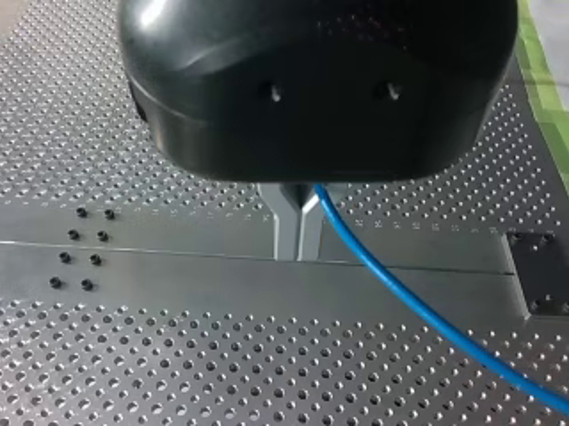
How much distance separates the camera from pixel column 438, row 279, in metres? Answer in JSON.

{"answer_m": 0.538}

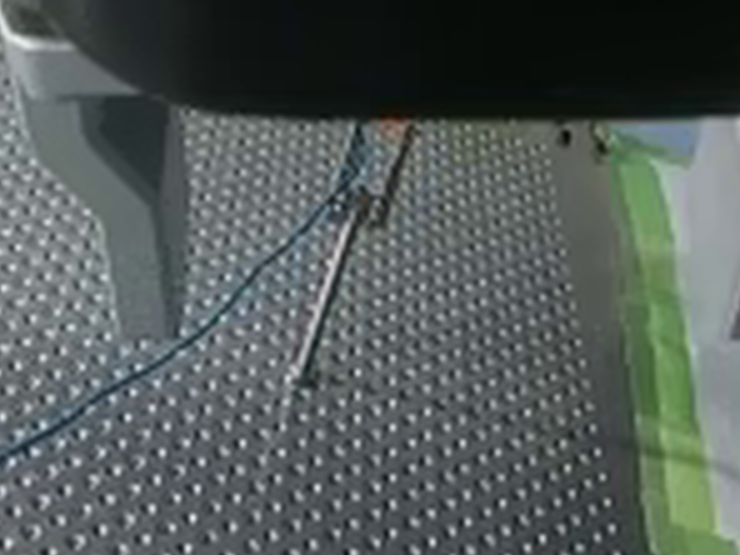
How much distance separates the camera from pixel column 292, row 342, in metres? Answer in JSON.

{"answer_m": 0.852}

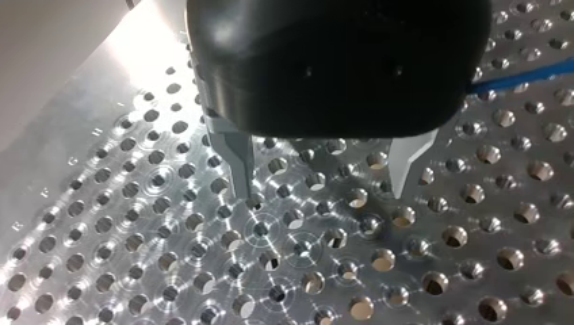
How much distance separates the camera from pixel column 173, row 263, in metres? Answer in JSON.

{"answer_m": 0.176}

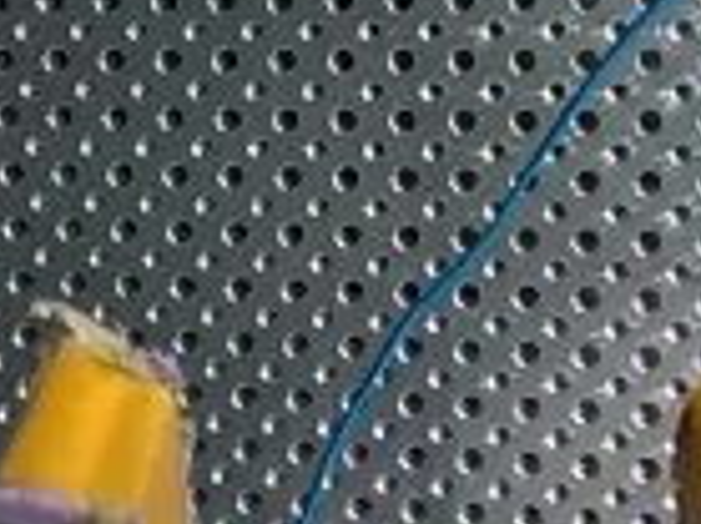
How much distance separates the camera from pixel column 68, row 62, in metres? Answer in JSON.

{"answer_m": 0.516}

